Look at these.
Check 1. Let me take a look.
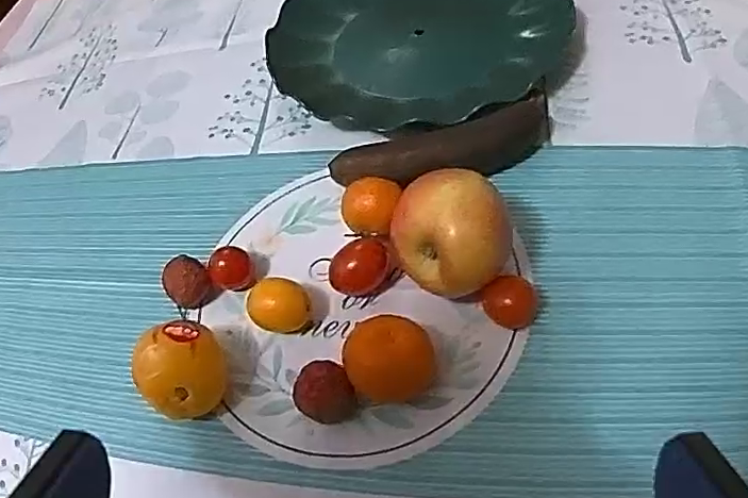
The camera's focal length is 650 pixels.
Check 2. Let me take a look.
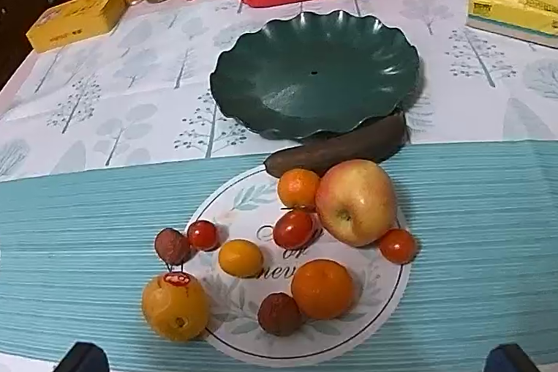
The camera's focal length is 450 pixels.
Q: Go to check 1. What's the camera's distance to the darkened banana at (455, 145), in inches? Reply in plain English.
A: It's about 15 in away.
